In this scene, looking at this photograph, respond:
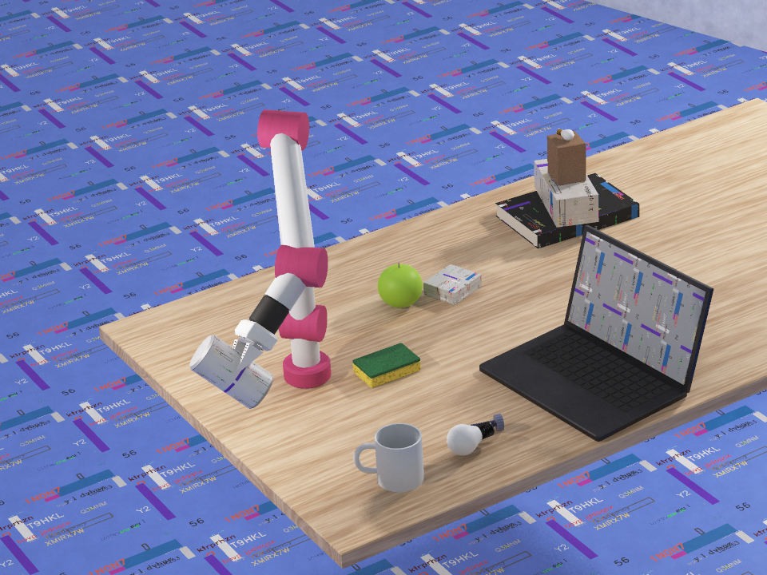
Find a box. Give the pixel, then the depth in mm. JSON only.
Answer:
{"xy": [452, 284], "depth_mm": 4109}

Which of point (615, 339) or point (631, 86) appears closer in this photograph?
point (615, 339)

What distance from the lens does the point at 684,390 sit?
3.78 meters

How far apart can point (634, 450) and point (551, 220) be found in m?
1.12

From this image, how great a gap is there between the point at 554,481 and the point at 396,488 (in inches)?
64.03

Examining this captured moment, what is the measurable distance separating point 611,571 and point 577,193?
100.7cm

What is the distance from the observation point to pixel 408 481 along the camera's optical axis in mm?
3579

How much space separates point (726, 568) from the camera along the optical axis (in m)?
4.84

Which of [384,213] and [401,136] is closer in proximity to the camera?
[384,213]

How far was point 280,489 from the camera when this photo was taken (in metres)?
3.61

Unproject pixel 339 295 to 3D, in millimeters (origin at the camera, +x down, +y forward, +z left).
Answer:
(14, 4152, 84)

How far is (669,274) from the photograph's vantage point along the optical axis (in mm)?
3784

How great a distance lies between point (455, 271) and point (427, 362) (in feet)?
0.93

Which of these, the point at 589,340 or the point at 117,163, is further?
the point at 117,163

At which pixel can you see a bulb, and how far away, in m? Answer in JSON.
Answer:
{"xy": [467, 437], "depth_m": 3.637}

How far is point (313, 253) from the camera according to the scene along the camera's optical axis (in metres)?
3.50

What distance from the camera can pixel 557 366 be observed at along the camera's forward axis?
3867 millimetres

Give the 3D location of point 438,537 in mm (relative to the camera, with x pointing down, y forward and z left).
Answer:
(568, 4992, -124)

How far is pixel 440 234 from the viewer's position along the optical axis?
4338 mm
